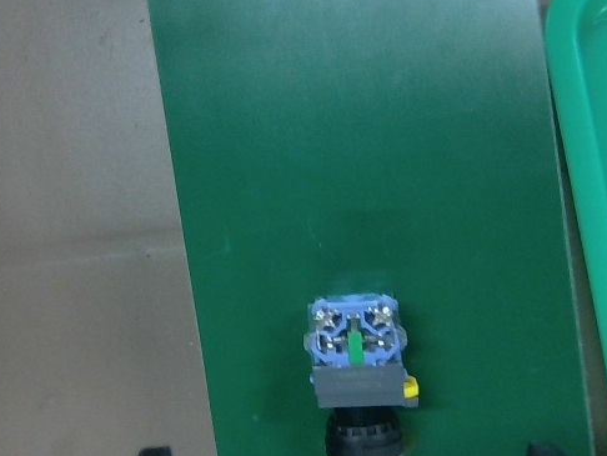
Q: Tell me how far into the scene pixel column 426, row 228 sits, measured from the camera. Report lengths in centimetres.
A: 22.3 centimetres.
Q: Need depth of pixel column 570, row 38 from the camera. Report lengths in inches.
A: 9.9 inches.
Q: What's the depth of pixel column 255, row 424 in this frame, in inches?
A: 9.3 inches.
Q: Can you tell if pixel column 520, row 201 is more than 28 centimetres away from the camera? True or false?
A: False.
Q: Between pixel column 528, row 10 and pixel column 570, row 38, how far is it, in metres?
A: 0.050 metres.
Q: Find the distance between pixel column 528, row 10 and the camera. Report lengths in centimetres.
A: 21.4 centimetres.
